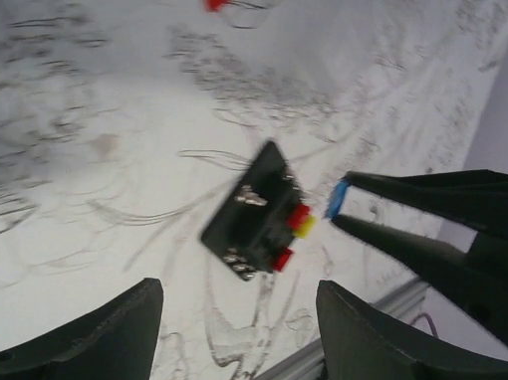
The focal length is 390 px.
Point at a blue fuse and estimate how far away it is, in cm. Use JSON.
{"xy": [337, 198], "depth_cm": 19.3}
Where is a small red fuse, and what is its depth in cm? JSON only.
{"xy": [279, 263], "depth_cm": 28.6}
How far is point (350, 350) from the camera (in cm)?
9.7
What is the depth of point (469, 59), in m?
0.494
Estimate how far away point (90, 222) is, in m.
0.191
